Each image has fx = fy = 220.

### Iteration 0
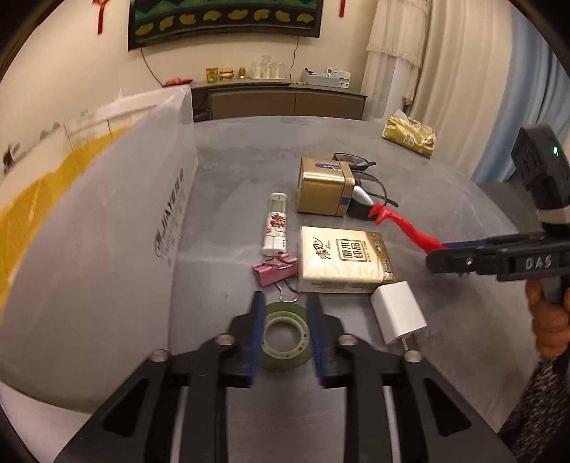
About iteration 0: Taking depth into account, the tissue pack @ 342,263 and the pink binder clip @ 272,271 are 5 cm apart.

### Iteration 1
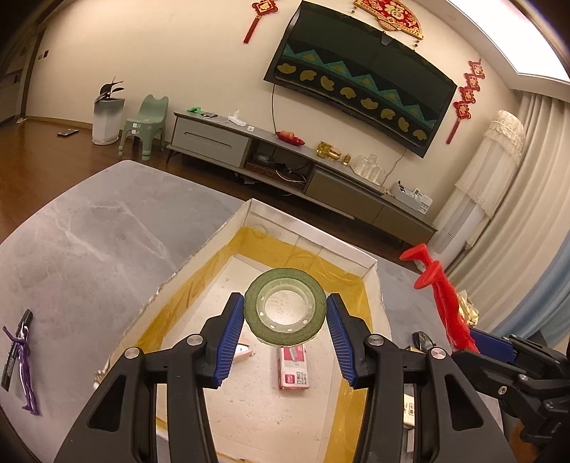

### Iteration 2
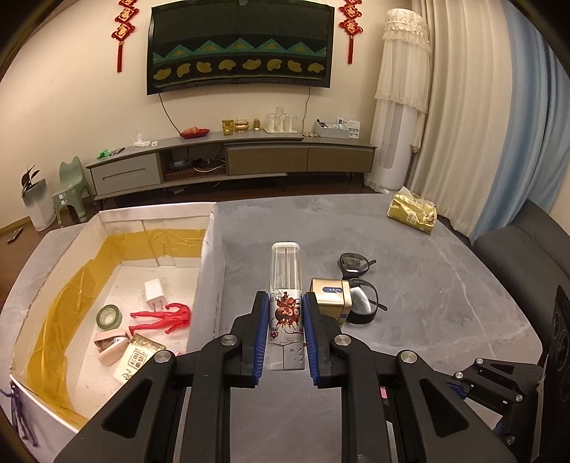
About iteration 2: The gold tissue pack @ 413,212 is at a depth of 49 cm.
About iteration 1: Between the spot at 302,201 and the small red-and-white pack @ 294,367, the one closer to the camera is the small red-and-white pack @ 294,367.
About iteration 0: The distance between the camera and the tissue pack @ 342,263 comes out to 16 cm.
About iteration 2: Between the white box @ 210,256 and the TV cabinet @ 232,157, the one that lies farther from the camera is the TV cabinet.
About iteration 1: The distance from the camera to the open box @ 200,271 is 23 cm.
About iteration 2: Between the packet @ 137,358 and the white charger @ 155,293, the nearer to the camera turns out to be the packet.
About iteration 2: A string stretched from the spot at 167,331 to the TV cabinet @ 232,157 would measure 134 cm.
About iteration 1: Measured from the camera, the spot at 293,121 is 156 cm away.
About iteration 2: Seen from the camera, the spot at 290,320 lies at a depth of 11 cm.
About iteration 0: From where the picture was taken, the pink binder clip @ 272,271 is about 16 cm away.
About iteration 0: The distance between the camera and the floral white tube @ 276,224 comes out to 20 cm.
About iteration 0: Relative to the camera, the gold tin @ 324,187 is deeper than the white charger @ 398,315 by 7 cm.
